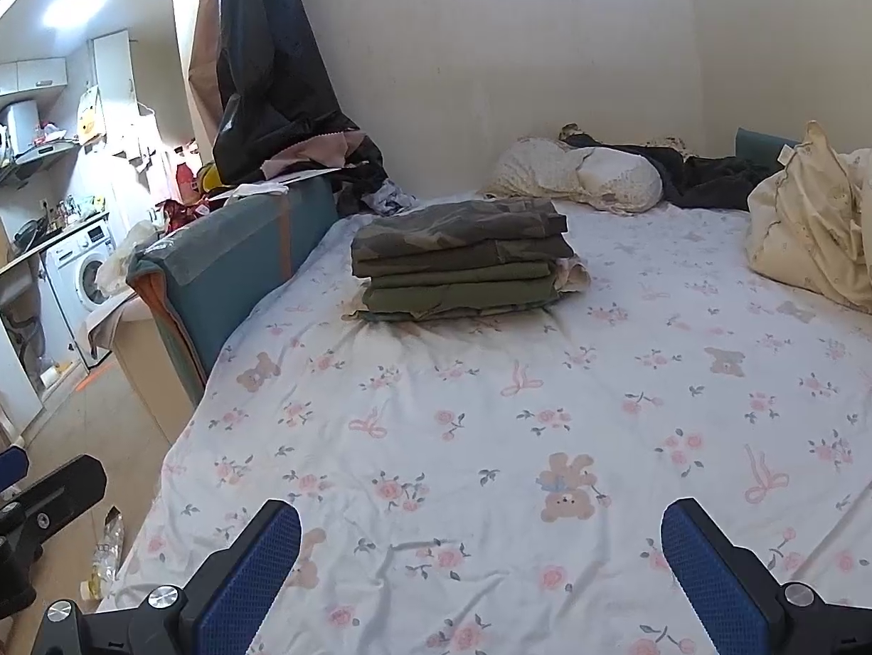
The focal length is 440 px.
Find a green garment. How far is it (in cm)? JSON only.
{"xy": [516, 270], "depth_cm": 56.0}
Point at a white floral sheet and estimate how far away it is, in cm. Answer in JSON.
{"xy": [480, 629], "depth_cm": 25.3}
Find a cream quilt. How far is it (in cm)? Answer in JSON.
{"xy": [831, 231], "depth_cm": 50.2}
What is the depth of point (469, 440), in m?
0.420
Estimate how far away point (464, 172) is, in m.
1.554
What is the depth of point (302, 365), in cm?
57.0
